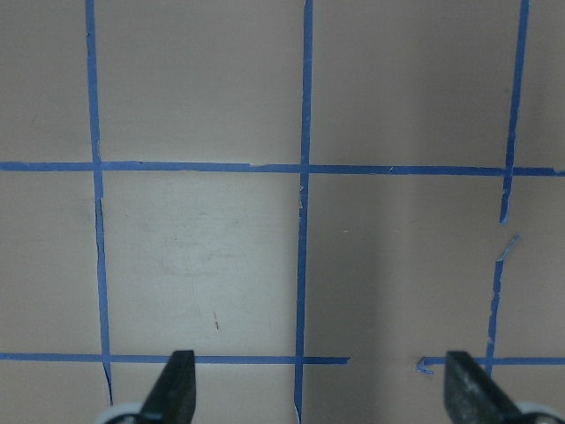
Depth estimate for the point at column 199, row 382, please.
517 millimeters

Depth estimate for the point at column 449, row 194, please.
486 millimeters

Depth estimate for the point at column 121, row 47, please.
455 millimeters

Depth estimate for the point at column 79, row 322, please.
503 millimeters

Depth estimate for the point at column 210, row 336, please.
508 millimeters

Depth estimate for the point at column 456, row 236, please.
494 millimeters

